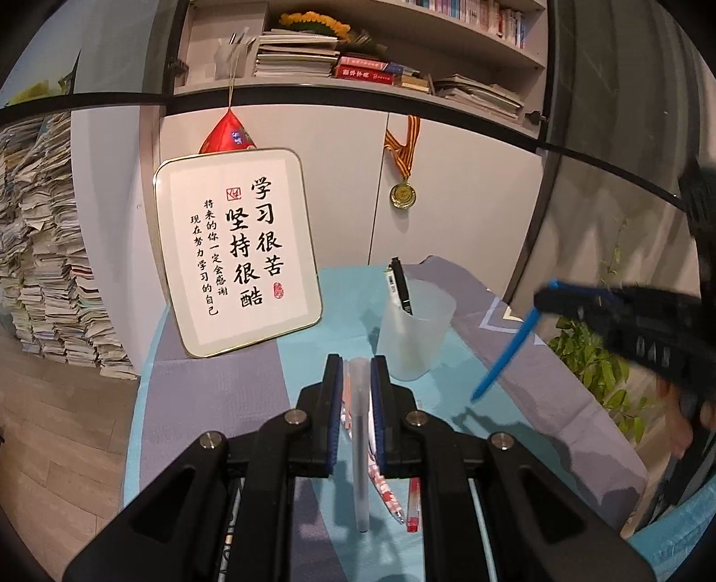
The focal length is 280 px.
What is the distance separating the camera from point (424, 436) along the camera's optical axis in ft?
0.22

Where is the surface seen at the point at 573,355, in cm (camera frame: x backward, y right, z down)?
(-50.7, 52.1, 15.5)

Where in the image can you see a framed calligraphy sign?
(238, 251)

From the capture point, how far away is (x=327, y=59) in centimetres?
46.6

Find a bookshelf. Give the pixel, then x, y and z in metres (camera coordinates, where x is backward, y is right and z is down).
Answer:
[403,61], at (-0.661, 0.148, -0.746)

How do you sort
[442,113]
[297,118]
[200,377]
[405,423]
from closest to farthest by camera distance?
[405,423] < [200,377] < [297,118] < [442,113]

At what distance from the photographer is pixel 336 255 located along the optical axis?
0.70m

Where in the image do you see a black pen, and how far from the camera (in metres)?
(401,285), 0.295 metres

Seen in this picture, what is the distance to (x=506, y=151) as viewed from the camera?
24.55 inches

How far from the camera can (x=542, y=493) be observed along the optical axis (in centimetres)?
4.0

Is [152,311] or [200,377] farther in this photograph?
[152,311]

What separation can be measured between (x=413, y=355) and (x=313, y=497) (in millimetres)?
177

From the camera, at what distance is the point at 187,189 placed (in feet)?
0.86

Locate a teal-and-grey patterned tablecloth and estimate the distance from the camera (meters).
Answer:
[213,405], 0.244 meters

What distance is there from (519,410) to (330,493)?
0.24m

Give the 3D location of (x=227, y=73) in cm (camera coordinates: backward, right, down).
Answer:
(-42.0, -28.8, -48.0)

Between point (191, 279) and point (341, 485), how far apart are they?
0.27 meters

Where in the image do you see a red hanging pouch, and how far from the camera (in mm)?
(227, 135), 420 mm

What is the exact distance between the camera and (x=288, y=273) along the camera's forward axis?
0.34 meters

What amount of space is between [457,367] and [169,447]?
0.35 meters

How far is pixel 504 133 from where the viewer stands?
617 millimetres

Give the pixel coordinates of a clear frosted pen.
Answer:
[359, 450]

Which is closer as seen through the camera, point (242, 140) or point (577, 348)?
point (242, 140)
